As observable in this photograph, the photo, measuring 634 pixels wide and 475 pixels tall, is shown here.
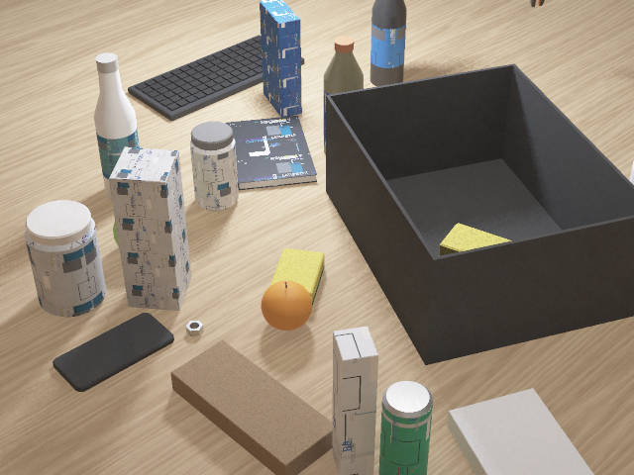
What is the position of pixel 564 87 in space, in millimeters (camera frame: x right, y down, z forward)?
(439, -267, 1882)

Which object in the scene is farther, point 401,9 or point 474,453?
point 401,9

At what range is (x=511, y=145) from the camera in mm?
1653

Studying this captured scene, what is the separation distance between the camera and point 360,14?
2119mm

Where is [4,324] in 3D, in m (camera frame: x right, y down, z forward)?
(-0.412, 0.114, 1.395)

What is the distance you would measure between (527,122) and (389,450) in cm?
65.3

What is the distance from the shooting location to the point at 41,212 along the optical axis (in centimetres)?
136.4

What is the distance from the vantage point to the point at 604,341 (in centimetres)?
136.2

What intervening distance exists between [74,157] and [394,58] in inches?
22.65

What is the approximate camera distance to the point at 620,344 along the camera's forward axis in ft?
4.453

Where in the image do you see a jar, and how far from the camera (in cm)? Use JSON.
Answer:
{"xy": [64, 258], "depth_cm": 134.0}

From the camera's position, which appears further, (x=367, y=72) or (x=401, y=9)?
(x=367, y=72)

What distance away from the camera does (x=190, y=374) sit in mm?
1276

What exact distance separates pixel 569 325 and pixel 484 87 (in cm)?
41.9

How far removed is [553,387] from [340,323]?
11.22 inches

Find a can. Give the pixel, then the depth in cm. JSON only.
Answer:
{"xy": [405, 428], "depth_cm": 109.6}

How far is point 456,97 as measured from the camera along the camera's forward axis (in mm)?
1597

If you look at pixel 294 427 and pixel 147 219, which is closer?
pixel 294 427

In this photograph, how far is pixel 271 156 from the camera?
168.5cm
